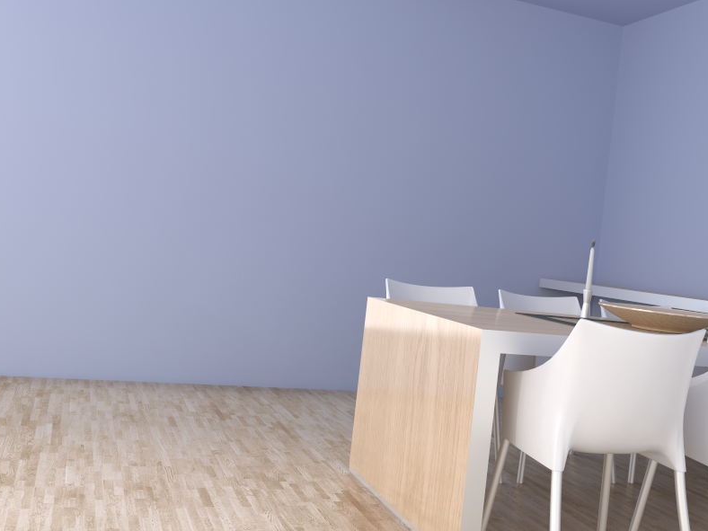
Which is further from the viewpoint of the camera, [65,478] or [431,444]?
[65,478]

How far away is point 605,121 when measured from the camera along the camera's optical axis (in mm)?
5605

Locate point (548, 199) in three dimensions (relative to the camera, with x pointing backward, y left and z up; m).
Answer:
(-5.49, -1.35, 0.46)

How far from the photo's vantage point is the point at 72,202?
451 centimetres

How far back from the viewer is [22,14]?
172 inches

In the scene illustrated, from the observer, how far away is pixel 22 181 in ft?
14.5

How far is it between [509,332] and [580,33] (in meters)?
3.80

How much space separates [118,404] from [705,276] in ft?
11.1

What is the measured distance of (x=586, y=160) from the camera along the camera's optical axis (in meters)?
5.57

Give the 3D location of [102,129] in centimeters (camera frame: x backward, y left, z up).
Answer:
(-453, 142, 77)

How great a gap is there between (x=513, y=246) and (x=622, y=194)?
85 centimetres

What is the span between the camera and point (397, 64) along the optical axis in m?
5.08

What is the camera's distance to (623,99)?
553cm

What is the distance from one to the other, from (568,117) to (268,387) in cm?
276

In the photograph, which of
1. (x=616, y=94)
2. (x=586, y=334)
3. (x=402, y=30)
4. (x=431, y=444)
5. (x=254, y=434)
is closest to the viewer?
(x=586, y=334)

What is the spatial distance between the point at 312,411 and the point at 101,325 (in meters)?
1.31

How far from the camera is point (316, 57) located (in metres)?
4.90

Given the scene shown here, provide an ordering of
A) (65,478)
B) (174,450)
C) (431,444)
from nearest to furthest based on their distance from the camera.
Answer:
(431,444)
(65,478)
(174,450)

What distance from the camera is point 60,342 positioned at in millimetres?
4537

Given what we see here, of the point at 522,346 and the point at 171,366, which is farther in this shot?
the point at 171,366

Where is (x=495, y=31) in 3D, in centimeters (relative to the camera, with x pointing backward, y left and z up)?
(-529, -95, 157)

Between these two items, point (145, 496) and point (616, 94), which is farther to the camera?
point (616, 94)

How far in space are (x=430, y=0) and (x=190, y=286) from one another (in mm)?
2384
